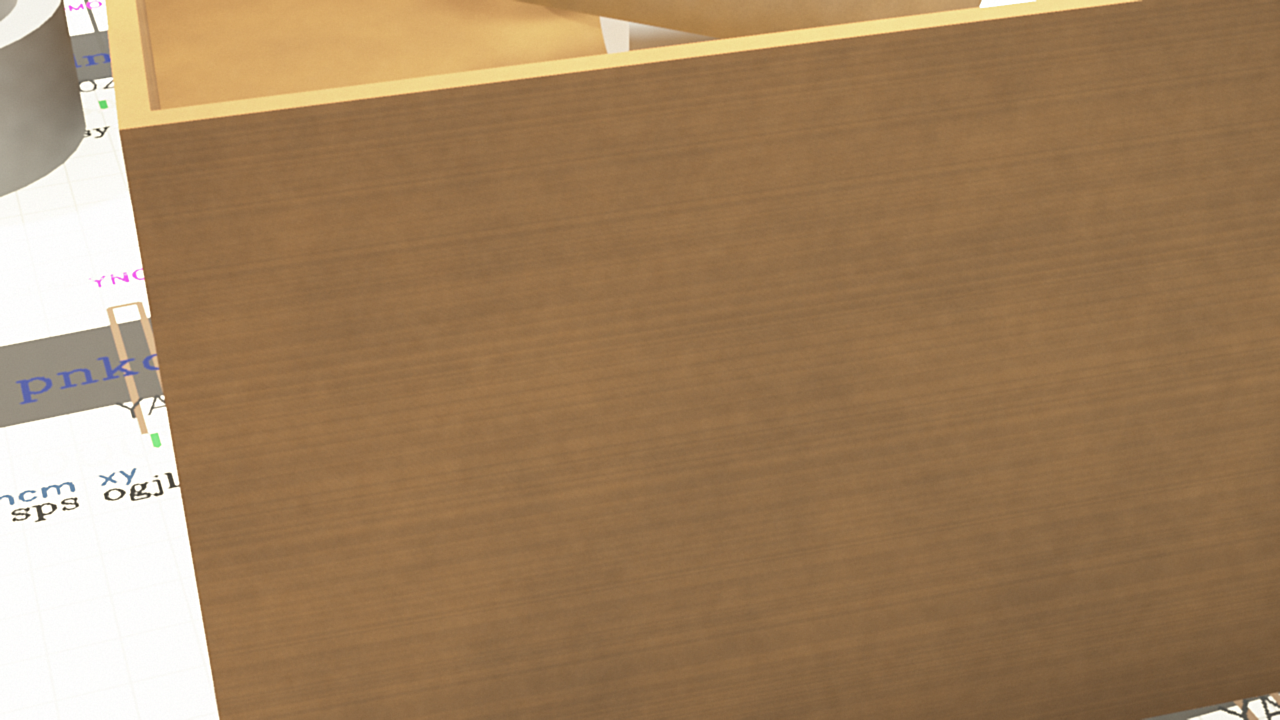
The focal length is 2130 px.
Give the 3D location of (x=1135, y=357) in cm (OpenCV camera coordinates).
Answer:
(9.5, 0.0, 40.7)

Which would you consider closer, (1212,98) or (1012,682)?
(1212,98)

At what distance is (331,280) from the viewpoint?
355 millimetres

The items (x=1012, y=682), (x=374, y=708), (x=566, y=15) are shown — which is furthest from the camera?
(x=566, y=15)

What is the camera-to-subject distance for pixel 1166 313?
0.403 m

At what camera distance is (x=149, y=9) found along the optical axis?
78.9cm

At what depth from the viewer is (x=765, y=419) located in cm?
39.3

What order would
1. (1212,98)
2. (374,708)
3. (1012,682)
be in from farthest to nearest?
(1012,682), (374,708), (1212,98)

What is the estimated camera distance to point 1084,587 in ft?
1.431

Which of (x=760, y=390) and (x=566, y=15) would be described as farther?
(x=566, y=15)

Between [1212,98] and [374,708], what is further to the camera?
[374,708]

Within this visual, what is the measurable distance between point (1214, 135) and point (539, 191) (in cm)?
12.5

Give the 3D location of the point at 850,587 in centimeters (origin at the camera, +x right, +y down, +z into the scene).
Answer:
(4.2, 4.5, 42.0)

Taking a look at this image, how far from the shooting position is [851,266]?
1.246 ft

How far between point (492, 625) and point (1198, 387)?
145 mm

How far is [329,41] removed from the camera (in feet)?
2.499

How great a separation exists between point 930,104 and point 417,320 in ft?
0.314

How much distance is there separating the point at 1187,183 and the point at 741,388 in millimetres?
90

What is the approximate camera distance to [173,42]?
76.4 centimetres

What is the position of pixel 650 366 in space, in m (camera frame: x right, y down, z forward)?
(0.002, 0.001, 0.380)

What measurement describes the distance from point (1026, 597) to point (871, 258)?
0.093m

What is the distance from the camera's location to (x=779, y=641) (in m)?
0.423

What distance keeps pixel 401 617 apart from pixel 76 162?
34.6cm
